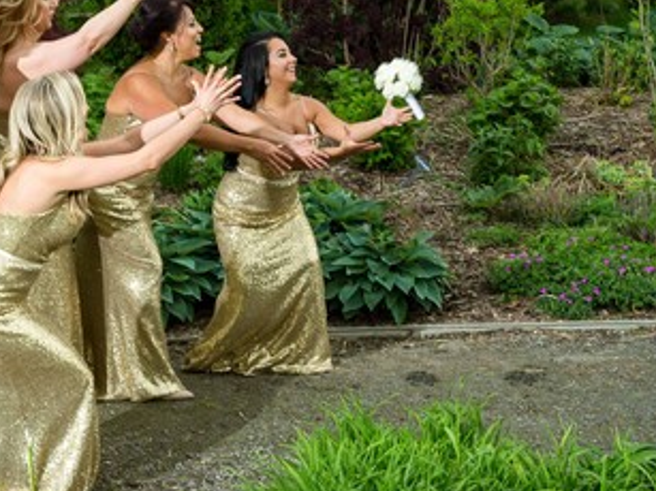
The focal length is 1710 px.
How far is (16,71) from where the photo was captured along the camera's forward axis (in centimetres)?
677

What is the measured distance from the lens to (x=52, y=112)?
5.47 meters

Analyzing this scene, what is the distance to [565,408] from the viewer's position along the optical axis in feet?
23.2

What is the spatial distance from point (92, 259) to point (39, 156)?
1.72 m

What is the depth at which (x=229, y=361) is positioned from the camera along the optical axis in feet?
25.2

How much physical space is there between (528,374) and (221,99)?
8.88ft

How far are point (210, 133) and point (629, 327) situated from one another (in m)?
2.55

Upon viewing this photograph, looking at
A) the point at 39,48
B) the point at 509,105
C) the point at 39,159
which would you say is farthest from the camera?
the point at 509,105

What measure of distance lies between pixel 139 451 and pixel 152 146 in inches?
58.6

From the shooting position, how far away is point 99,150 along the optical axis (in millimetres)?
6529

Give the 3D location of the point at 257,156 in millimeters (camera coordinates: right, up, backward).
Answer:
(-304, 384, -7434)

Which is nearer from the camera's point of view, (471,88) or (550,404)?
(550,404)

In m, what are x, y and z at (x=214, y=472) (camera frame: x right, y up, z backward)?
(-0.40, -0.82, -6.15)

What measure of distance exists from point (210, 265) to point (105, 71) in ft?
15.5

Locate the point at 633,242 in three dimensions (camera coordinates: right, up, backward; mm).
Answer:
(1708, 18, -9459)

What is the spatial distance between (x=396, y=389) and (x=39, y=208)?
2417 mm

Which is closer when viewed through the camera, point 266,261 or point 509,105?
point 266,261

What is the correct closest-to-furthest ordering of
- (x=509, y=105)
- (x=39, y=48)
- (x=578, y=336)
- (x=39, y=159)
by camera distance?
(x=39, y=159) < (x=39, y=48) < (x=578, y=336) < (x=509, y=105)

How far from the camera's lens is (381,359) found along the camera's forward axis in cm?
801

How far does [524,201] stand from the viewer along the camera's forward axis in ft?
33.1

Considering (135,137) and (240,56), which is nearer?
(135,137)

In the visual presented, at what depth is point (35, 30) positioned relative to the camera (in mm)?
6797

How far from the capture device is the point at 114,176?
5365 mm
